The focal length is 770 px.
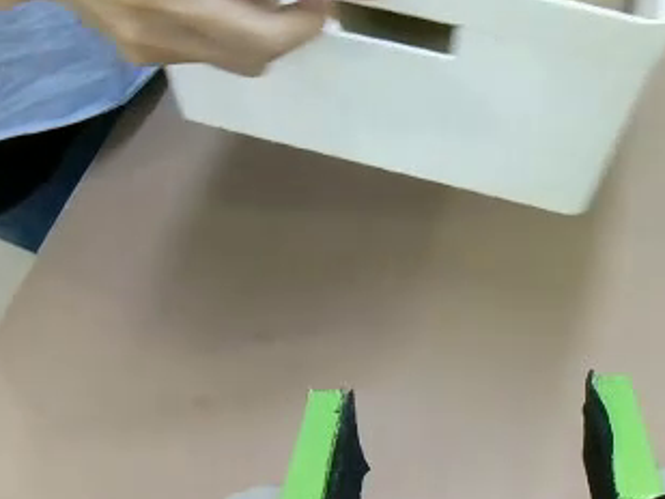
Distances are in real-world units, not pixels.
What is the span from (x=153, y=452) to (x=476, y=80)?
1.010ft

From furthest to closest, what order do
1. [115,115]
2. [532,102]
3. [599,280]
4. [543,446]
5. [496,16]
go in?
[115,115], [599,280], [543,446], [532,102], [496,16]

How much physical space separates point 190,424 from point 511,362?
0.685 ft

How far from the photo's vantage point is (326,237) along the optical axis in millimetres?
545

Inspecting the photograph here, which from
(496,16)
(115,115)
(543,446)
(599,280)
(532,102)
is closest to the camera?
(496,16)

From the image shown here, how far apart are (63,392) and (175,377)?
81mm

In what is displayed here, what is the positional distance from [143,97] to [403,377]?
0.33 m

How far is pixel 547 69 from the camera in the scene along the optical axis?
0.31 metres

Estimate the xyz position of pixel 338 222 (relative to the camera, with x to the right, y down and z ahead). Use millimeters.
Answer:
(4, -19, 551)

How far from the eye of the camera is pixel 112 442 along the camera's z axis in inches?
19.07

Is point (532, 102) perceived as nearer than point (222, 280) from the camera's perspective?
Yes

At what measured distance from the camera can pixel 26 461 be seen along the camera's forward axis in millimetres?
483

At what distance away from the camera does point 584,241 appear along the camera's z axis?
0.52m

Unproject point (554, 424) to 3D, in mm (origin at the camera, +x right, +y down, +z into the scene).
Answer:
(135, 109, 457)

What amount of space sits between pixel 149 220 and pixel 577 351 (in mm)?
320

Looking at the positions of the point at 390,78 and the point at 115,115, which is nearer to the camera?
the point at 390,78

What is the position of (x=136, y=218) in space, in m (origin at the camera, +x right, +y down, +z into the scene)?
(-0.148, -0.023, 0.573)

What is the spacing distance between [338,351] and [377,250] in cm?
7.9

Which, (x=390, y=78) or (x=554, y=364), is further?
(x=554, y=364)

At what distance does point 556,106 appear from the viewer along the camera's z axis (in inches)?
12.80

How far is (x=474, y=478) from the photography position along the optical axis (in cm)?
44.7

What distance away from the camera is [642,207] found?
1.734ft

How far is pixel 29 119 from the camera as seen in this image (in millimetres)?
560
